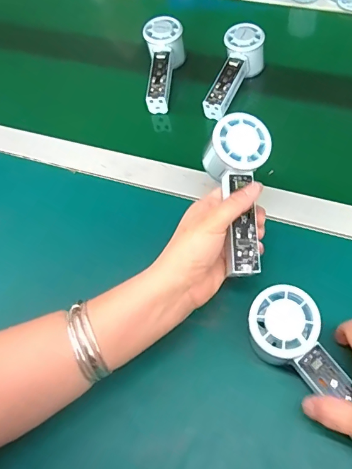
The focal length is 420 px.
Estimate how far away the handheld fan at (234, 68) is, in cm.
60.2
